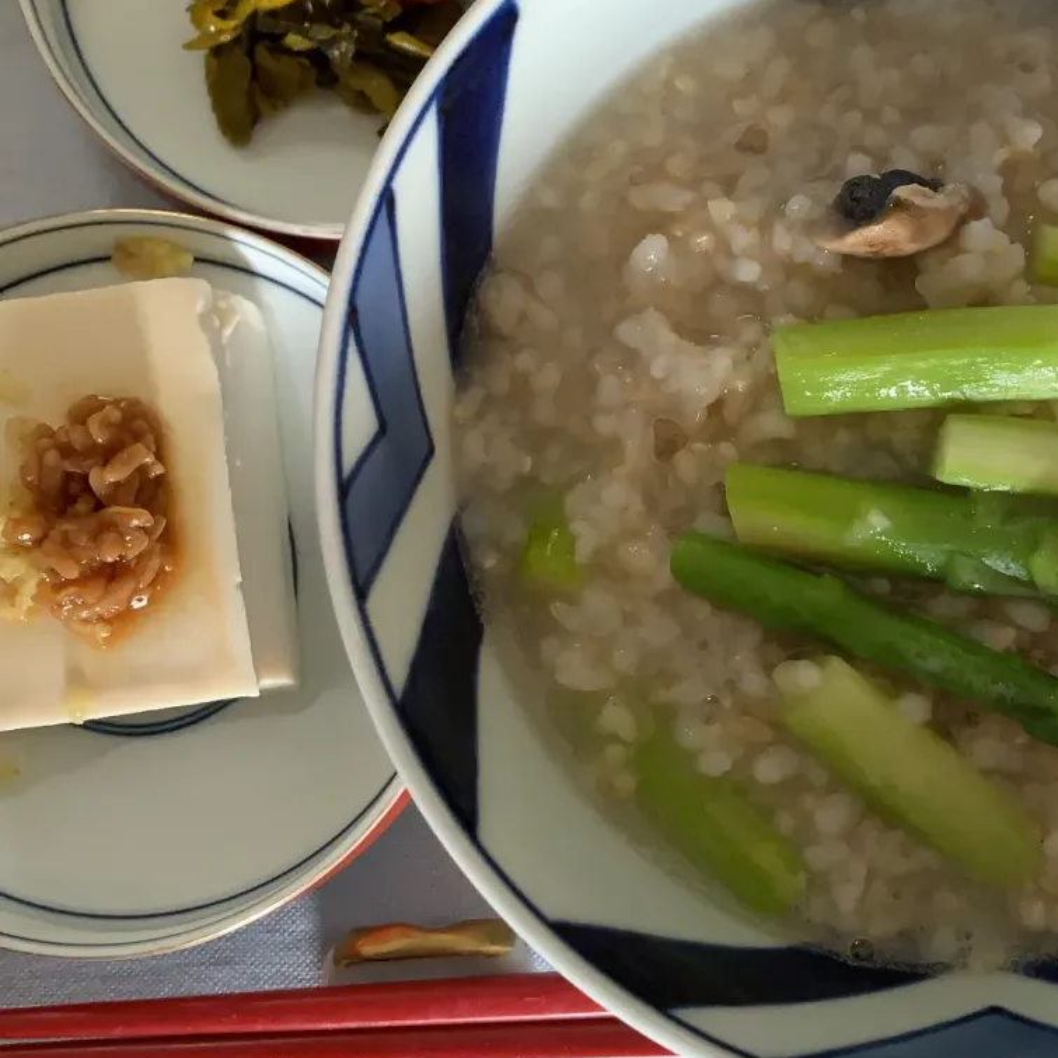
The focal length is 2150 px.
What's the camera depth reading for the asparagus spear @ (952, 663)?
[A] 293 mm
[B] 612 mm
[A] 293 mm
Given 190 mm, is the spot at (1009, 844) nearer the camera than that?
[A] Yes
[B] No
[B] No
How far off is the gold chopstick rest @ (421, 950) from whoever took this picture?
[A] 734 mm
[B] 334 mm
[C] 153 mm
[B] 334 mm
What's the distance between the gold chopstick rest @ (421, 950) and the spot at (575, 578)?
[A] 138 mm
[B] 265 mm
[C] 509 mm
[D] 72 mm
[D] 72 mm
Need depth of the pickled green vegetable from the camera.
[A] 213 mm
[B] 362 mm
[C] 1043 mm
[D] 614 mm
[B] 362 mm
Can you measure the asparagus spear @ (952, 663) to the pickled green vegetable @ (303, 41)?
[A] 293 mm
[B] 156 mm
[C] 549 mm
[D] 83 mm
[B] 156 mm
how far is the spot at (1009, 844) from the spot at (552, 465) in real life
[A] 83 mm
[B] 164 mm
[A] 83 mm
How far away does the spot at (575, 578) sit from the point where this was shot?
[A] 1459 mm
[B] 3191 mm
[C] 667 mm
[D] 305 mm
[D] 305 mm
